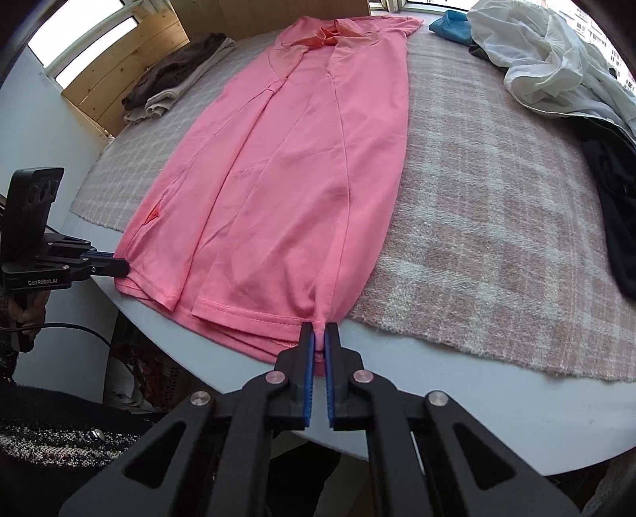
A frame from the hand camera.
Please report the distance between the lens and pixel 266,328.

about 0.134 meters

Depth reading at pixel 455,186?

about 0.139 meters

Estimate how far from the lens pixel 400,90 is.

about 0.173 meters

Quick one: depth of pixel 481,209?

about 0.129 meters

